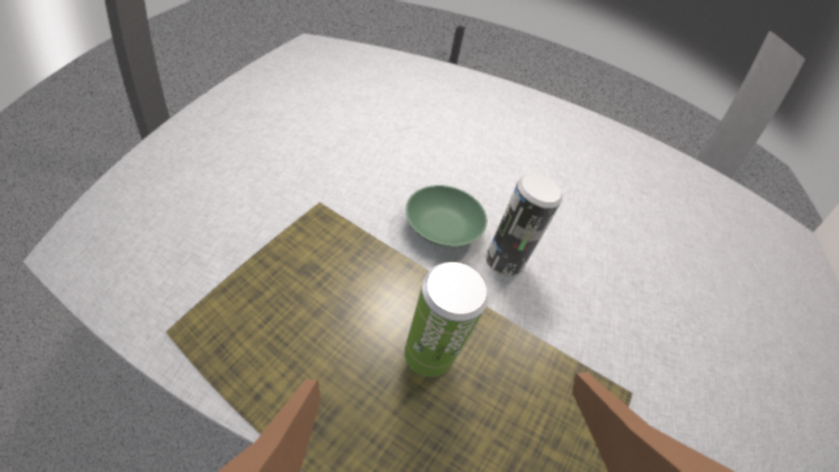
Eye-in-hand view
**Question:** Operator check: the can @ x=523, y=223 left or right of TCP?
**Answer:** right

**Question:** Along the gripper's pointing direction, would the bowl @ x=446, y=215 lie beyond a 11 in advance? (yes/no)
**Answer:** Yes.

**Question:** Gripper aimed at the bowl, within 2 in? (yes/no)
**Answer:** Yes.

